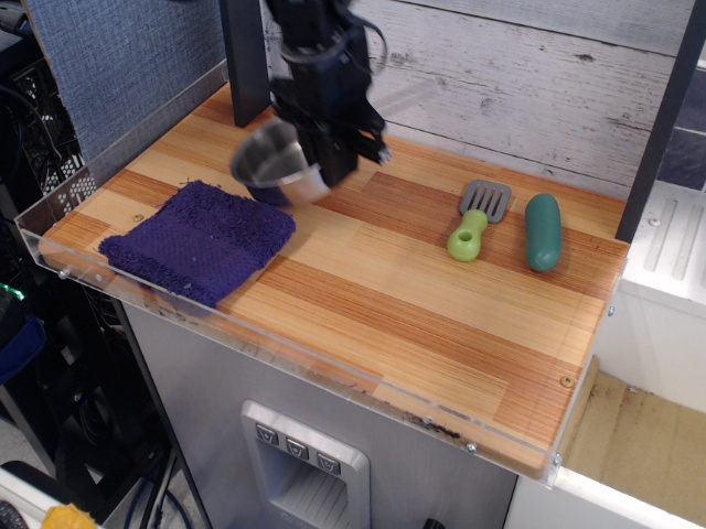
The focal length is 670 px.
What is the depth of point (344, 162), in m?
0.474
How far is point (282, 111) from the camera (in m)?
0.473
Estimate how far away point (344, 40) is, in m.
0.407
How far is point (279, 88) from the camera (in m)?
0.452
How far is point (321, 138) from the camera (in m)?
0.443
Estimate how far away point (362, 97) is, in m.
0.436
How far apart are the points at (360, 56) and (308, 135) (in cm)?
6.3
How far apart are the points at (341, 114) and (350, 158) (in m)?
0.053
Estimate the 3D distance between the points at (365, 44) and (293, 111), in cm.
7.1
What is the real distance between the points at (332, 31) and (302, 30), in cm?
2.0
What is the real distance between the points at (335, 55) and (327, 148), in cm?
6.8
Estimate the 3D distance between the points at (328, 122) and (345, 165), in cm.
3.7
